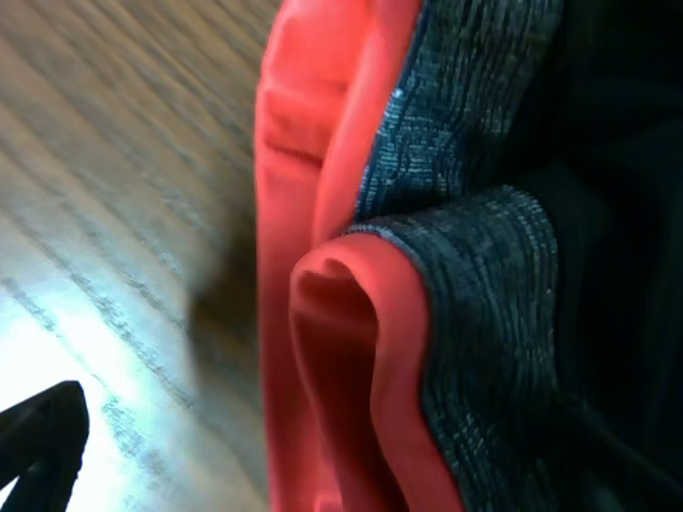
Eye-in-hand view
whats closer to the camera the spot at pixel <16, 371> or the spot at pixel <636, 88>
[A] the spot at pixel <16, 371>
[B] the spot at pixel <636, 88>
[A] the spot at pixel <16, 371>
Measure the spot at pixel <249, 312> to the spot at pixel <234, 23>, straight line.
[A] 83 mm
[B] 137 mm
[A] 83 mm
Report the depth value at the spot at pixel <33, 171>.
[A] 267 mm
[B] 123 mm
[B] 123 mm
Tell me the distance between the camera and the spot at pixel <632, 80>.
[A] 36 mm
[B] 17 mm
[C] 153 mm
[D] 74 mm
[C] 153 mm
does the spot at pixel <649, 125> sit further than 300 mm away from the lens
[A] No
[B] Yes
[A] No
